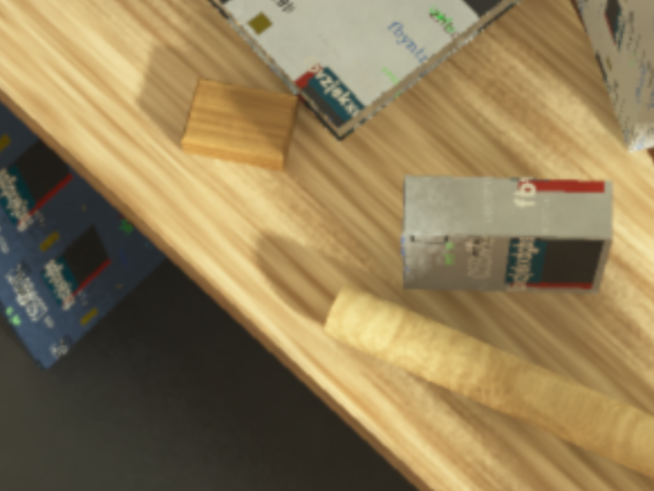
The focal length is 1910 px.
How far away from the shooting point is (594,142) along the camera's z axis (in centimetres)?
87.8

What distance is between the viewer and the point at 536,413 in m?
0.813

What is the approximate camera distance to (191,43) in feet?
2.965

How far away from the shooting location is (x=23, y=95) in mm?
898

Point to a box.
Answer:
(507, 234)

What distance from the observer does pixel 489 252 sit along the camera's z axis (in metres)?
0.807

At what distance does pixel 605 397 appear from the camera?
0.815m

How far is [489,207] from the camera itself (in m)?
0.793
